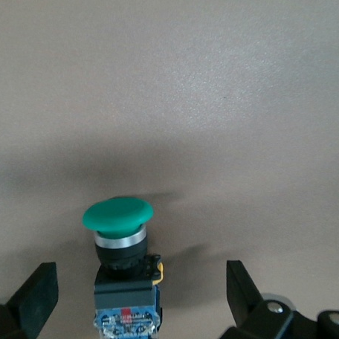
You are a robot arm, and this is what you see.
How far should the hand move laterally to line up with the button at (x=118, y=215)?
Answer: Left: 1.3 centimetres
